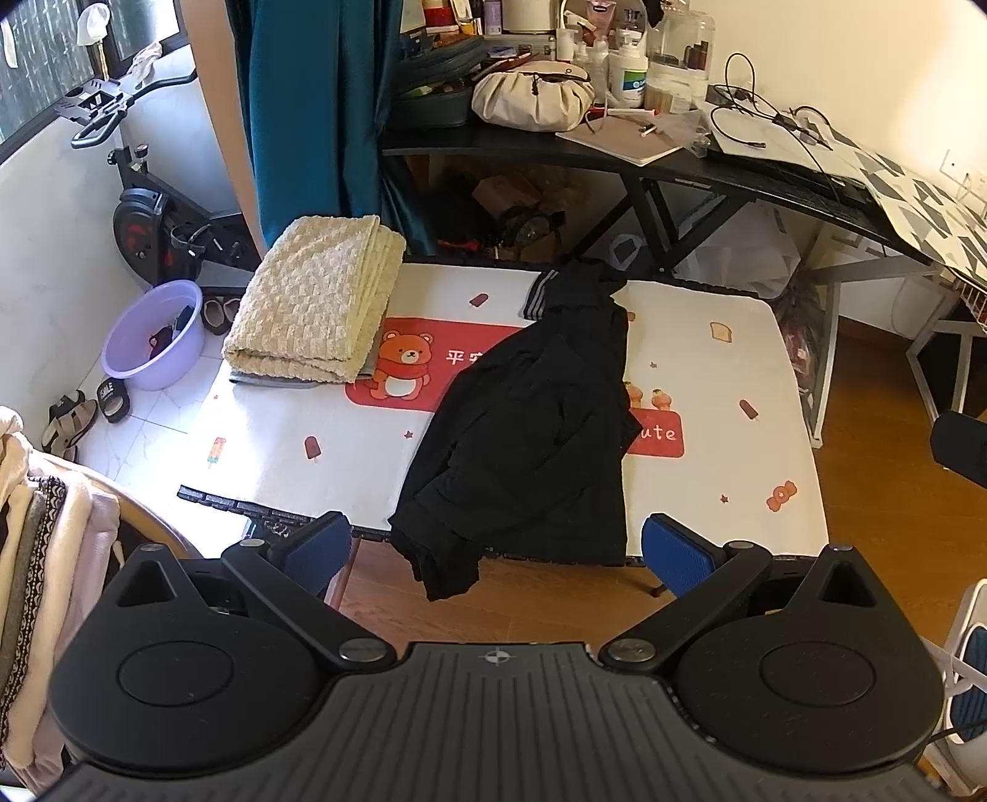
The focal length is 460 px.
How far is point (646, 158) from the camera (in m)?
0.631
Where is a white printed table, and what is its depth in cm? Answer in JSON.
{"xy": [728, 383], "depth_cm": 64.7}
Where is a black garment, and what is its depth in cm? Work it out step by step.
Pixel: (537, 426)
Edge pixels: (421, 439), (633, 417)
Span in pixels = √((633 - 421)² + (439 - 417)²) = 213 px
Real span ≈ 28.2 cm
Distance from the camera = focal length × real span / span in pixels = 460 × 28.2 / 213 = 60.9 cm
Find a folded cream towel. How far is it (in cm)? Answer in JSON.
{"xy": [318, 297], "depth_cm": 65.2}
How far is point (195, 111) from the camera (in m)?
1.249
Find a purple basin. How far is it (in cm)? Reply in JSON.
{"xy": [155, 337], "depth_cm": 149.7}
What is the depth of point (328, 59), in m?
0.502
